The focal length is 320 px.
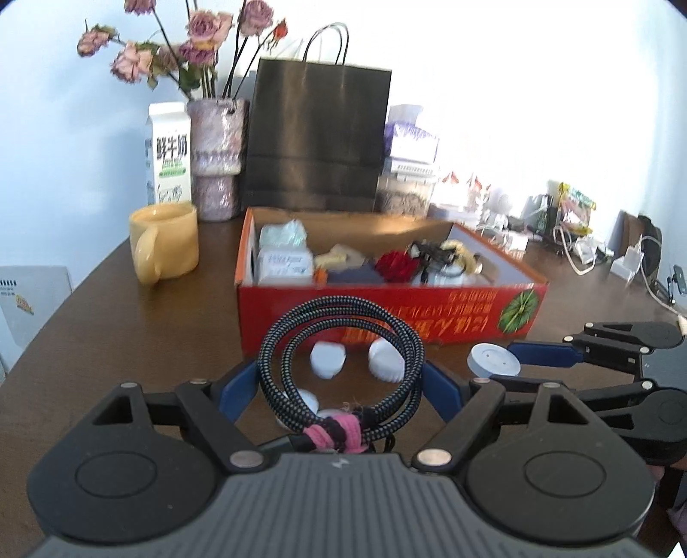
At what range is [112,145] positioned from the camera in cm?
55.0

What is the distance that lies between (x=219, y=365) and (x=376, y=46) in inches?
27.35

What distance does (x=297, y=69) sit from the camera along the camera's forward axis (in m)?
0.49

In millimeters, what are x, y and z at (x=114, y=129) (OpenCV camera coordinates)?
(-522, -361, 536)

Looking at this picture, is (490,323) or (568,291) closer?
(490,323)

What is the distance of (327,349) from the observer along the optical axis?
264mm

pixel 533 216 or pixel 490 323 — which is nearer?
pixel 490 323

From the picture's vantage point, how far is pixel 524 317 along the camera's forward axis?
319mm

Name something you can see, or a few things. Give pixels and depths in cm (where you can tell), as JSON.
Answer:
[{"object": "coiled braided cable", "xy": [339, 356]}, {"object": "pink band", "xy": [350, 432]}, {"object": "milk carton", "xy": [170, 155], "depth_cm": 45.7}, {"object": "table", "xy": [107, 344], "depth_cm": 24.3}, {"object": "black paper bag", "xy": [320, 133], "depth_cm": 54.6}, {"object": "yellow mug", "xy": [165, 249], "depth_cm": 34.3}]

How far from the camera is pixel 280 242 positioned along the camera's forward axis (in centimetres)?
38.6

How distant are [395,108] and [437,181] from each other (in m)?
0.19

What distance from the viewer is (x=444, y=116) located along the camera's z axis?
0.66m

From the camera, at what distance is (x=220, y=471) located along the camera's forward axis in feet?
0.19

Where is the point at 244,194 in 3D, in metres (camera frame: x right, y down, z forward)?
(-0.182, -0.174, 0.571)

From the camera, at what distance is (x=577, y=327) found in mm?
372

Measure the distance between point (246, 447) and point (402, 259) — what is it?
30.6 cm

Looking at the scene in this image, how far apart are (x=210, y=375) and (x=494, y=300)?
0.27 meters

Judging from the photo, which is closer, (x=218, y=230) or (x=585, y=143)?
(x=218, y=230)
